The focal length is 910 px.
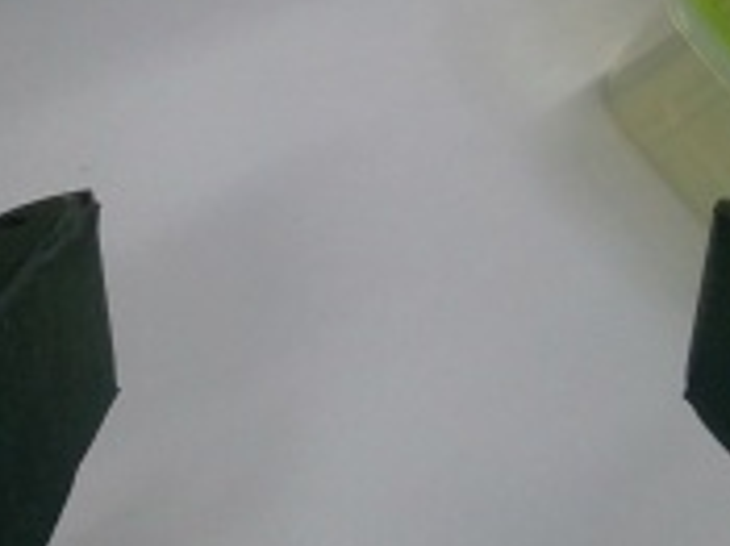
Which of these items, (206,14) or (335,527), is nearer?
(335,527)

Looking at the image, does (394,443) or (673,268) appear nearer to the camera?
(394,443)

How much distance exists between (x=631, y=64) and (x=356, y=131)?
0.333 feet

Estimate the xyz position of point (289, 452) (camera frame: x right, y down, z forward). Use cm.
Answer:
(-1.5, 3.6, 18.1)

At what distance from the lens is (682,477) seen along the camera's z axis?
0.22 m

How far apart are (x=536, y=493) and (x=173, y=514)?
0.261ft

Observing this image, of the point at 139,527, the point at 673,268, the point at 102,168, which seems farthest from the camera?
the point at 673,268

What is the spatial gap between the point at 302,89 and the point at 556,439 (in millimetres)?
103

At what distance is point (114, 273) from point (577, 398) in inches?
4.31

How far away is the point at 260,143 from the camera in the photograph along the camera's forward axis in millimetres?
211

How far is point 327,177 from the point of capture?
0.21 metres

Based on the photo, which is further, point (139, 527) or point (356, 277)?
point (356, 277)

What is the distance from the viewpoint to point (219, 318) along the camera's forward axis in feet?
0.61

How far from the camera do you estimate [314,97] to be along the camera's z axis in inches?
8.79

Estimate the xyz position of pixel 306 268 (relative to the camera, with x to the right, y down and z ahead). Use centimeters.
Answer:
(-1.3, -0.1, 20.1)

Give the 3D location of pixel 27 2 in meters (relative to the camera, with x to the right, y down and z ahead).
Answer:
(-0.077, -0.061, 0.203)

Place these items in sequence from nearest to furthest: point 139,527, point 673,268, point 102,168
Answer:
point 139,527 → point 102,168 → point 673,268

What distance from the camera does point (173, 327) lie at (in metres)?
0.18

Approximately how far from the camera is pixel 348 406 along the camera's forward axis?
0.623 ft

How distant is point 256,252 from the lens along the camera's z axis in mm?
198

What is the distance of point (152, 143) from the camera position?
0.655 feet

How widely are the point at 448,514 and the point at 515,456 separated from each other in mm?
22

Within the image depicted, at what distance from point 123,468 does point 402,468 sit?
0.188 ft
